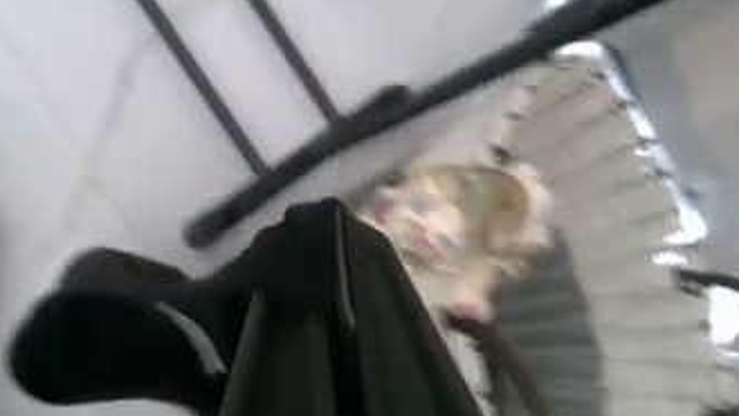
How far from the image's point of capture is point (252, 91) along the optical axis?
1.00 meters

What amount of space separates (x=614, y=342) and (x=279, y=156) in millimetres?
484

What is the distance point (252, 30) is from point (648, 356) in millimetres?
645

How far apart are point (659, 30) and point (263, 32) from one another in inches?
24.21

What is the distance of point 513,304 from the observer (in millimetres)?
919

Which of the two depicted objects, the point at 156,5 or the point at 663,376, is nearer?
the point at 663,376

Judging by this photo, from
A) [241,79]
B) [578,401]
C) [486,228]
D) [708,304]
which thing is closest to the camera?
[486,228]

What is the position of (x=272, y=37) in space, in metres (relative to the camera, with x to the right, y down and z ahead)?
(-0.138, -0.240, 1.029)

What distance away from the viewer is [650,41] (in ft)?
4.12

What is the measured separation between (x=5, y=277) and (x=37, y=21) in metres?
0.32

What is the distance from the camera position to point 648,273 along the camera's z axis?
767 mm

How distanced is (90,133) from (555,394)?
647mm

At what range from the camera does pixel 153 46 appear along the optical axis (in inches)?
36.88

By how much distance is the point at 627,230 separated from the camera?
2.534ft

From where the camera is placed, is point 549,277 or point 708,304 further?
point 549,277

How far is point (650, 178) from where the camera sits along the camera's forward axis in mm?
734

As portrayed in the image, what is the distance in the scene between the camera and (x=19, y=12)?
850 mm

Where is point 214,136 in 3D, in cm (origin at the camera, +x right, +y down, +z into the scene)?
(-20.9, -9.7, 96.4)

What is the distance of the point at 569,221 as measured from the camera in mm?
825

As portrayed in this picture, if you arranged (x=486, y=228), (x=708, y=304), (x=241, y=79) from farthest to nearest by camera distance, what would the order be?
(x=241, y=79), (x=708, y=304), (x=486, y=228)

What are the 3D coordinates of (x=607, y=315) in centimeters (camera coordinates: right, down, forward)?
(25.4, 11.8, 82.3)

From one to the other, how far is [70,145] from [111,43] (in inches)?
5.71
